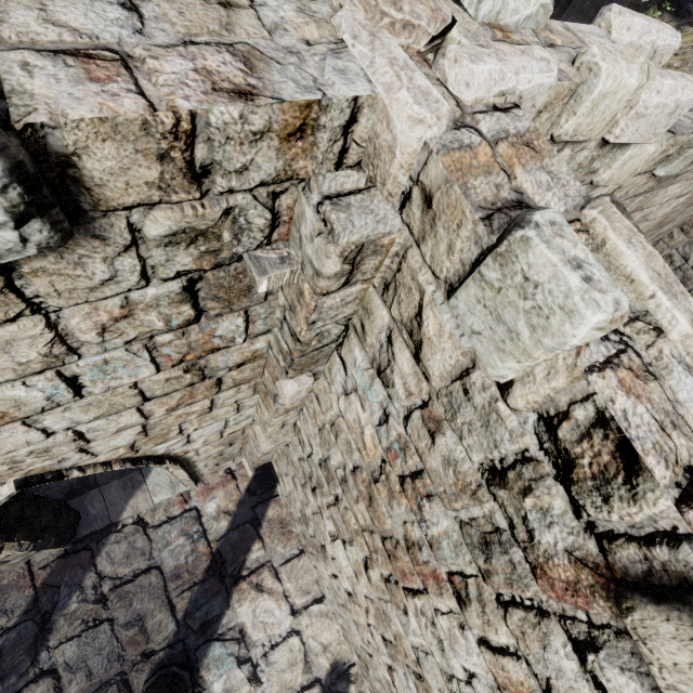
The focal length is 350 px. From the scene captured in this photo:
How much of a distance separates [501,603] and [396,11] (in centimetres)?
271

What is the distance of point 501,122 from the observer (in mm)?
1440

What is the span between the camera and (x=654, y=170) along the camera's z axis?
11.3 feet

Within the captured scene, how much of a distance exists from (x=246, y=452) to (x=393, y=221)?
560 cm

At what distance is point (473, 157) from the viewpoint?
4.28 feet

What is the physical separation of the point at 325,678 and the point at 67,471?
19.2ft

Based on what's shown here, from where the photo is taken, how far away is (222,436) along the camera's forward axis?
444 centimetres

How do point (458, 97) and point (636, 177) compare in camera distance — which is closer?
point (458, 97)

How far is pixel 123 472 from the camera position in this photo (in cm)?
646

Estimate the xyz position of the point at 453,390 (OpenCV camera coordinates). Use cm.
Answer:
(48, 20, 156)

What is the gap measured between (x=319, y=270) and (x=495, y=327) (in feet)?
2.62

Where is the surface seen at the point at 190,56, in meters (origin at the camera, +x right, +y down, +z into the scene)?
(-0.52, -0.97, 1.16)

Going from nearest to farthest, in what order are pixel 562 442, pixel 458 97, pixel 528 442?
pixel 562 442, pixel 528 442, pixel 458 97

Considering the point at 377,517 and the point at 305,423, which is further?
the point at 305,423

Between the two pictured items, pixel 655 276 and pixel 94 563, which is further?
pixel 94 563

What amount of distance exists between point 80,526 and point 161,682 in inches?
107

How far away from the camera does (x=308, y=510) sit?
4918 mm

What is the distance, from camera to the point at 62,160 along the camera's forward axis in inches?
39.5

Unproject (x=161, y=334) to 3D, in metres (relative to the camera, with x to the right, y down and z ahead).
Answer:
(-1.02, -0.07, 1.91)

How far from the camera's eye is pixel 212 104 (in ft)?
3.56

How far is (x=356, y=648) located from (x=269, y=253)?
6240 millimetres

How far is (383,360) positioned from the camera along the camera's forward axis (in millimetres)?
2004

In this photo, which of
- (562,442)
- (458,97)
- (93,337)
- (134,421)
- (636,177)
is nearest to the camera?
(562,442)
